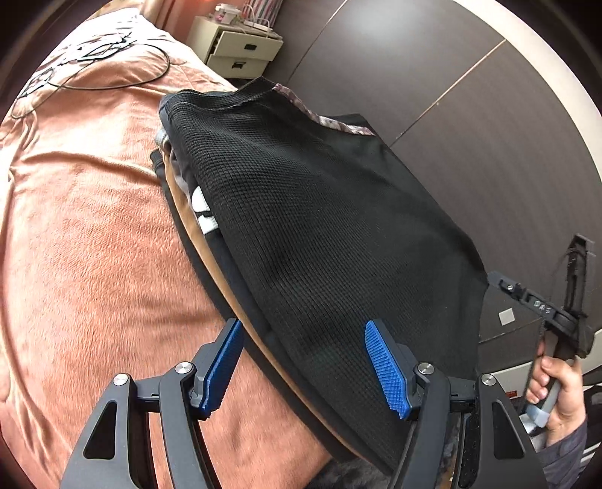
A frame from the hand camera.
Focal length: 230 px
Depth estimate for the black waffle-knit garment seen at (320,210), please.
~15.0 cm
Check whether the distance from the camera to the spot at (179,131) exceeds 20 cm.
no
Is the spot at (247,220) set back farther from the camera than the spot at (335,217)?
no
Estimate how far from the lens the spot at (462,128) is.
~65.4 cm
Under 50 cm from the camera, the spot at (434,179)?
no
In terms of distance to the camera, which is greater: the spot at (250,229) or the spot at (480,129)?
the spot at (480,129)
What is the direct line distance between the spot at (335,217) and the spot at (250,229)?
~6.1 cm
